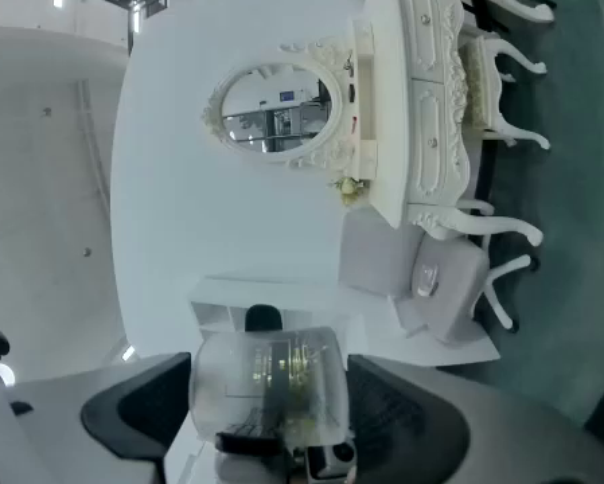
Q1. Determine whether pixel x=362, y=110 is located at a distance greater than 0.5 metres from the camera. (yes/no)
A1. Yes.

